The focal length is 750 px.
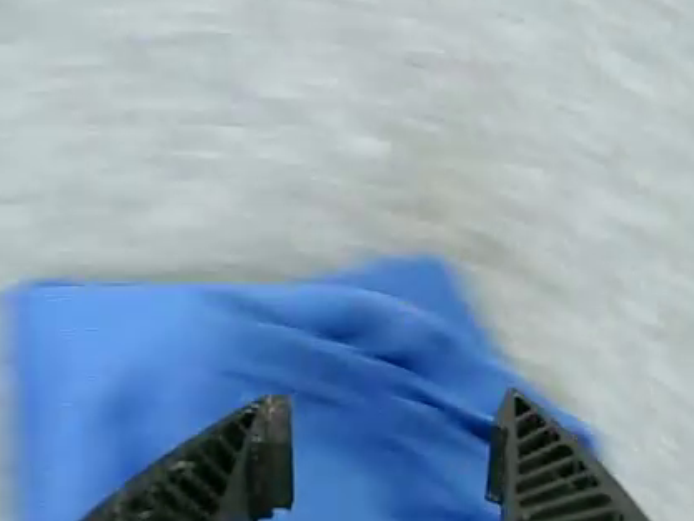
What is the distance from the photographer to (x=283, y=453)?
0.122 m

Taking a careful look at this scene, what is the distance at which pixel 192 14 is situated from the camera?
0.260 meters

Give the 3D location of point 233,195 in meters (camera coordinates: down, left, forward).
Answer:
(-0.021, 0.036, 0.243)

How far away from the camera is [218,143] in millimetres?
247

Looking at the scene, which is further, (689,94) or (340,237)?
(689,94)

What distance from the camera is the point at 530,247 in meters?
0.270

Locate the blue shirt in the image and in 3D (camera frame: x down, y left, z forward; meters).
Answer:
(355, 401), at (0.043, -0.003, 0.230)

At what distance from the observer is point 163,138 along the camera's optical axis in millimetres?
242

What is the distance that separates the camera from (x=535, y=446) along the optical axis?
0.380 ft

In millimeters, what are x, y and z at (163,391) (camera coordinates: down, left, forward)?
(37, 52, 212)

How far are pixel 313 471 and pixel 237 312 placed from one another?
53mm

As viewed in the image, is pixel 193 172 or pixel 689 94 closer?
pixel 193 172

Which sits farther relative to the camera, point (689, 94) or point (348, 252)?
point (689, 94)

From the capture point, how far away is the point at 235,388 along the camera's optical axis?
0.718ft

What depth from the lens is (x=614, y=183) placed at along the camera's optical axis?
0.290 metres

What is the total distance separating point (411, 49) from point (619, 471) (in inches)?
6.48

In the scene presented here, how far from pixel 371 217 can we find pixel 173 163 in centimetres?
6.7

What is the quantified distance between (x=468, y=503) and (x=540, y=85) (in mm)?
158
